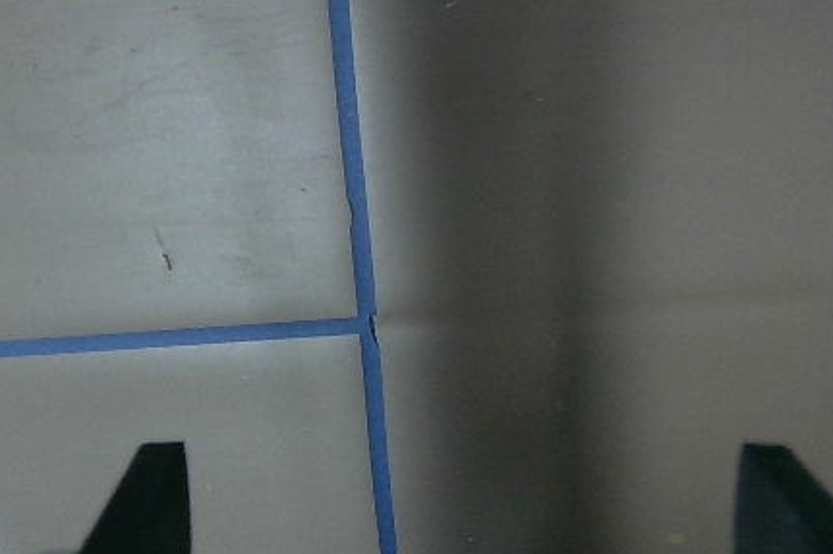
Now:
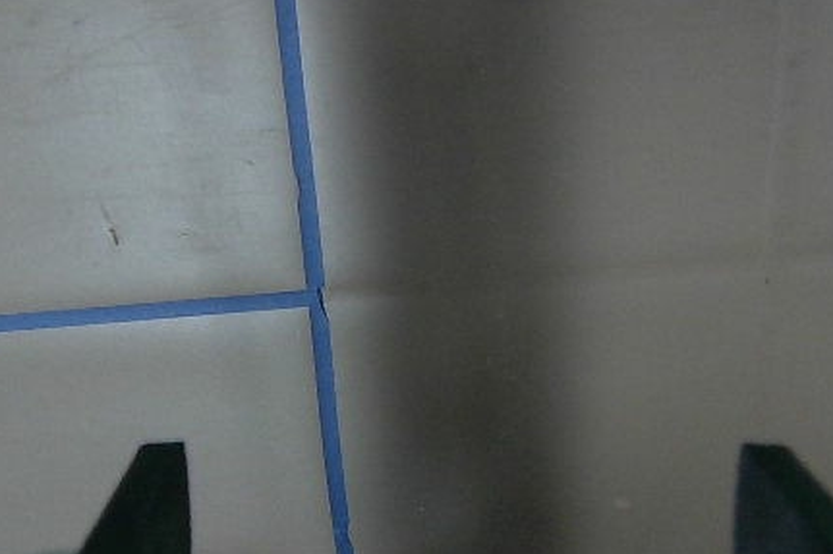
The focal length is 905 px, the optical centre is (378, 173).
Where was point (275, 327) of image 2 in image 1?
[325, 354]
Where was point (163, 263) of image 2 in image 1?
[215, 288]
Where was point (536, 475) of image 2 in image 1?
[588, 509]
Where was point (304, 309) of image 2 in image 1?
[354, 337]
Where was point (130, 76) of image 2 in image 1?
[186, 103]
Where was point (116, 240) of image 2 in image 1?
[170, 265]
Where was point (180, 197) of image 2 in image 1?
[234, 224]
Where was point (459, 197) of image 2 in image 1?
[513, 227]
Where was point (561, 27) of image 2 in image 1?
[620, 57]
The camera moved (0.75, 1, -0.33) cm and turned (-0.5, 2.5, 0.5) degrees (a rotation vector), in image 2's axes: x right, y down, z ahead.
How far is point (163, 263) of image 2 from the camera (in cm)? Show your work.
Same point in image 1: (215, 288)
Lens distortion: small
With the camera's turn undone = (215, 288) rotated by (0.5, -2.5, -0.5) degrees = (175, 283)
Shift in y = 283 − 263 = 20 px
Pixels from centre = 283 − 173 = 110 px
Depth = (focal length × move down − pixels from centre × move ahead) ÷ shift = (905 × 1 − 110 × (-0.33)) ÷ 20 = (905 − (-36.3)) ÷ 20 = 941.3 ÷ 20 = 47.1 cm
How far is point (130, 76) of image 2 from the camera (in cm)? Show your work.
Same point in image 1: (186, 103)
Lens distortion: small
With the camera's turn undone = (186, 103) rotated by (0.5, -2.5, -0.5) degrees = (144, 96)
Shift in y = 96 − 76 = 20 px
Pixels from centre = 96 − 173 = -77 px
Depth = (focal length × move down − pixels from centre × move ahead) ÷ shift = (905 × 1 − (-77) × (-0.33)) ÷ 20 = (905 − 25.41) ÷ 20 = 879.59 ÷ 20 = 44.0 cm
